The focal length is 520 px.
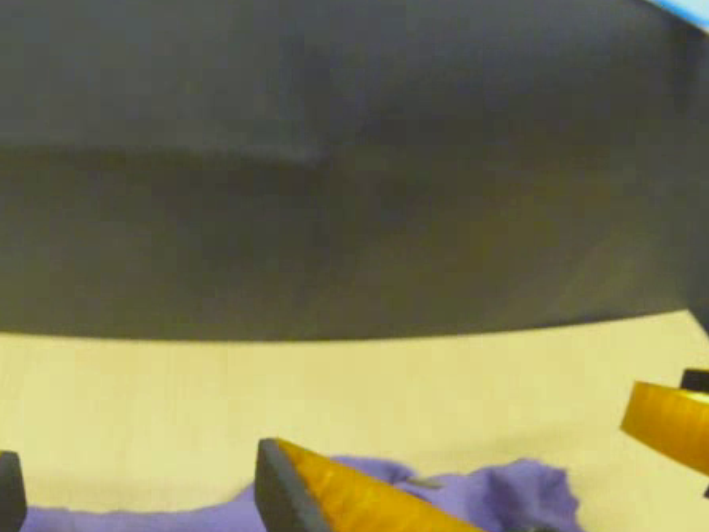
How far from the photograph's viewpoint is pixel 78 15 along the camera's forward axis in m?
0.241

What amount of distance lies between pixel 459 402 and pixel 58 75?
42.0 cm

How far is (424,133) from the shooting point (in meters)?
0.355

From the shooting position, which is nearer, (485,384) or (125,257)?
(125,257)

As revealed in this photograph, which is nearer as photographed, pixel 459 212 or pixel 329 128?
pixel 329 128

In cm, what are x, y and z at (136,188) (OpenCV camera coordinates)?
(-14.6, -6.1, 31.9)

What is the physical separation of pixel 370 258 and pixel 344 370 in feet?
0.350

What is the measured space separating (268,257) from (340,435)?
0.532 ft

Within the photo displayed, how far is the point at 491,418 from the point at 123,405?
30.6cm

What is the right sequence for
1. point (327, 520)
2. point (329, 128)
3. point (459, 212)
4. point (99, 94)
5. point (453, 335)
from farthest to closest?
1. point (453, 335)
2. point (459, 212)
3. point (329, 128)
4. point (99, 94)
5. point (327, 520)

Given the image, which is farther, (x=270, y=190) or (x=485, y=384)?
(x=485, y=384)

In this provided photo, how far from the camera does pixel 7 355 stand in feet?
1.052

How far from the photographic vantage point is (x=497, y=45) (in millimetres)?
329

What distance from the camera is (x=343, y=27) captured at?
29.6 cm

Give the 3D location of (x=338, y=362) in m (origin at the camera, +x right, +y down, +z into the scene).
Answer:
(-0.010, 0.091, 0.431)

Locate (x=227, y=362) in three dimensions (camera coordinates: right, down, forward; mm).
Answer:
(-99, 88, 395)

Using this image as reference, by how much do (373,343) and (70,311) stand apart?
0.267m

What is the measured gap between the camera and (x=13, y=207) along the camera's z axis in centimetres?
29.9

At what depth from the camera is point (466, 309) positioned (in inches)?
18.86

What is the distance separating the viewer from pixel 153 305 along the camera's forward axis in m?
0.381

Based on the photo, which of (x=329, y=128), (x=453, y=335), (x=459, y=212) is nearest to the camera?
(x=329, y=128)

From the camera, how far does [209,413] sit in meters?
0.347

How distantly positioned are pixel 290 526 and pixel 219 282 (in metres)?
0.292
